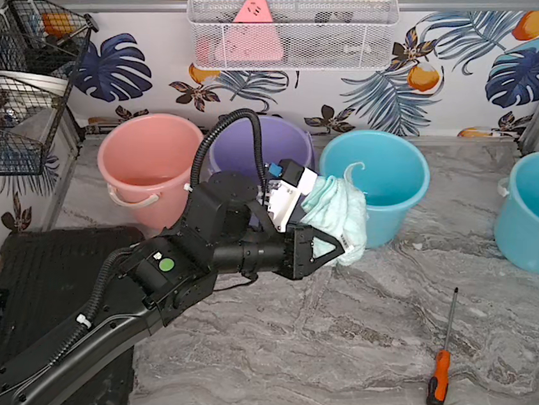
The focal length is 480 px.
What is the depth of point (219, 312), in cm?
94.3
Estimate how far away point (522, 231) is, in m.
0.89
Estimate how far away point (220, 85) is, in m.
1.15
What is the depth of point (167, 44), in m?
1.05
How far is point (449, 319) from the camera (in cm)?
93.5
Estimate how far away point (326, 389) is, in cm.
85.4
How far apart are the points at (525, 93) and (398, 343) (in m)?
0.71
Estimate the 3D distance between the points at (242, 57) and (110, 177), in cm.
34.6
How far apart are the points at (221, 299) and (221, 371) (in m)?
0.14
